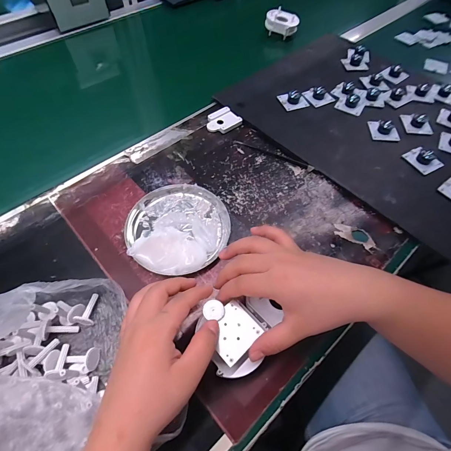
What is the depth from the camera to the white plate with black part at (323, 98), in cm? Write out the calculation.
Edge pixels: (301, 92), (335, 101)
Real span parallel to the image plane ≈ 6.0 cm
Apparent span = √((335 − 301)² + (101 − 92)²) = 35 px
Focal length ≈ 280 px
Depth = focal length × real span ÷ apparent span = 280 × 6.0 ÷ 35 = 48.0 cm
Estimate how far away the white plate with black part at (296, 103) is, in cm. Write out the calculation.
Edge pixels: (276, 96), (309, 106)
Real span parallel to the image plane ≈ 5.9 cm
Apparent span = √((309 − 276)² + (106 − 96)²) = 34 px
Depth = focal length × real span ÷ apparent span = 280 × 5.9 ÷ 34 = 48.6 cm
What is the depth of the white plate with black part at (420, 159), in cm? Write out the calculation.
Edge pixels: (401, 155), (444, 165)
Real span parallel to the image plane ≈ 6.4 cm
Apparent span = √((444 − 401)² + (165 − 155)²) = 44 px
Depth = focal length × real span ÷ apparent span = 280 × 6.4 ÷ 44 = 40.7 cm
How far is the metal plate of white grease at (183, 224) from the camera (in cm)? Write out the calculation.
Edge pixels: (123, 230), (230, 230)
Real span parallel to the image plane ≈ 13.4 cm
Apparent span = 230 − 123 = 107 px
Depth = focal length × real span ÷ apparent span = 280 × 13.4 ÷ 107 = 35.1 cm
